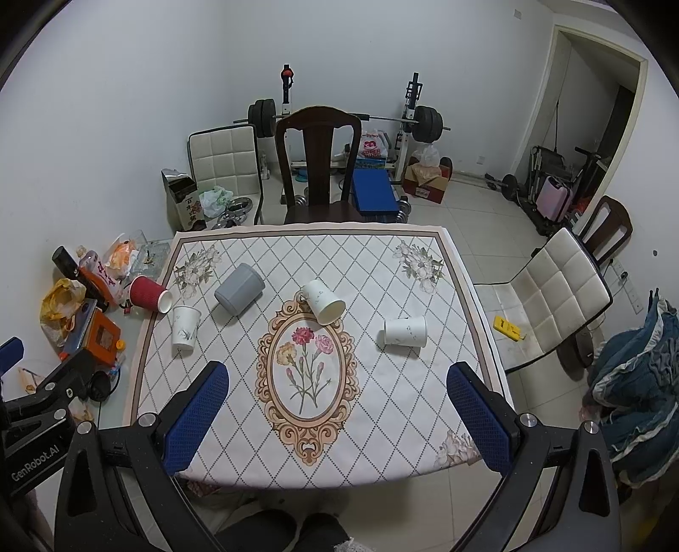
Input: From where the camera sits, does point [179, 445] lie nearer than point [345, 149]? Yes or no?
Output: yes
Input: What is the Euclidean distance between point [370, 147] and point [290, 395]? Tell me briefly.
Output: Going straight from point [370, 147] to point [290, 395] covers 1.96 metres.
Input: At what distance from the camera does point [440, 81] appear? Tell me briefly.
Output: The estimated depth of point [440, 81] from the camera is 1.64 metres.
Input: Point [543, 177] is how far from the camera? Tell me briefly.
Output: From the lens, point [543, 177] is about 1.99 metres away.
